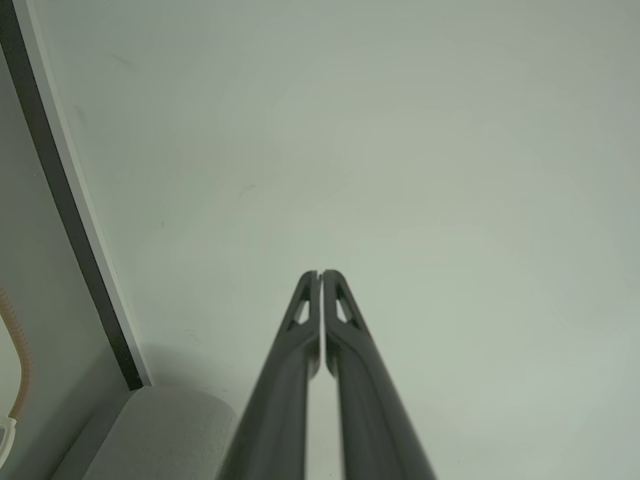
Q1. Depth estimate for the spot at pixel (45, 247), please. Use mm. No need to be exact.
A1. 587 mm.

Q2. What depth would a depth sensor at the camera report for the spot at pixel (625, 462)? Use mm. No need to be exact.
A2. 907 mm.

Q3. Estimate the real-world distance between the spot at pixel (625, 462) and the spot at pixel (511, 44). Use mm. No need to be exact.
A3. 1216 mm.

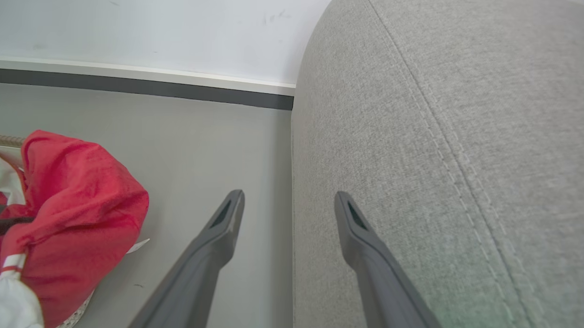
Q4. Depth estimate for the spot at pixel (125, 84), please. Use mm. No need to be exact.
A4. 526 mm.

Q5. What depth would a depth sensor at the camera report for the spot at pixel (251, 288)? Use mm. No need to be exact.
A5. 336 mm.

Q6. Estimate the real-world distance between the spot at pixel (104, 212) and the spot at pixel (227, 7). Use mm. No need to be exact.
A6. 399 mm.

